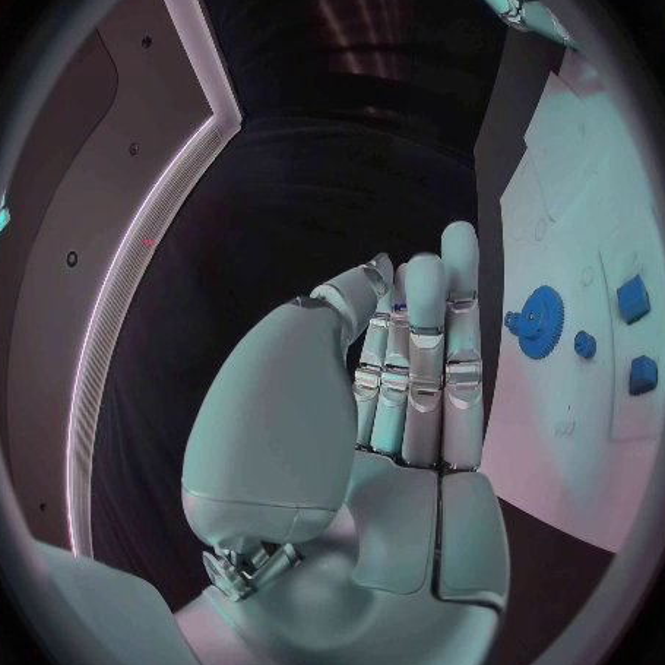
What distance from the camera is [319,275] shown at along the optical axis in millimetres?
681

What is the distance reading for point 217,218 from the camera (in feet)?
2.85

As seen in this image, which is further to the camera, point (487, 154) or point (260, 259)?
point (260, 259)

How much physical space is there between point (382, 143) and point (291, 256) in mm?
675

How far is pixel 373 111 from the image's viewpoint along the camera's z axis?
0.91 m

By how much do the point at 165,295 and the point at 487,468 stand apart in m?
1.23

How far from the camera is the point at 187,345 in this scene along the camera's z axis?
699 mm

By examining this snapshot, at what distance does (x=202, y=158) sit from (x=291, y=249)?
107.4cm

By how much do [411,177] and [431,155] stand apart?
20.4 centimetres

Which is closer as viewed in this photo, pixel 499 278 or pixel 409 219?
pixel 499 278

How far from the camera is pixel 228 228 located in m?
0.83

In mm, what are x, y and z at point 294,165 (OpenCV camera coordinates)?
(-191, -675, 872)

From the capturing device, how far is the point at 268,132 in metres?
1.04

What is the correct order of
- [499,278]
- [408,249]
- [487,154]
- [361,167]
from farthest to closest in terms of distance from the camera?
[361,167] > [408,249] > [487,154] > [499,278]

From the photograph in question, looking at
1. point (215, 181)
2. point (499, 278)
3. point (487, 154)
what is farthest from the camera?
point (215, 181)

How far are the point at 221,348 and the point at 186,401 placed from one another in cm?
23.5

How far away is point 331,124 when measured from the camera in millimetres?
932

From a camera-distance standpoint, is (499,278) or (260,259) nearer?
(499,278)

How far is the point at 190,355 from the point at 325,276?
59.1 centimetres

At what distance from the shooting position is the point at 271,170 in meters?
0.90

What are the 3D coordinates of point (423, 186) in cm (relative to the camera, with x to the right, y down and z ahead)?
(38.5, -49.9, 71.8)

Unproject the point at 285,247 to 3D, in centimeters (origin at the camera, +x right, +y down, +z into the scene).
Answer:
(-18.0, -26.2, 73.7)

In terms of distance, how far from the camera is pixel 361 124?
2.932ft
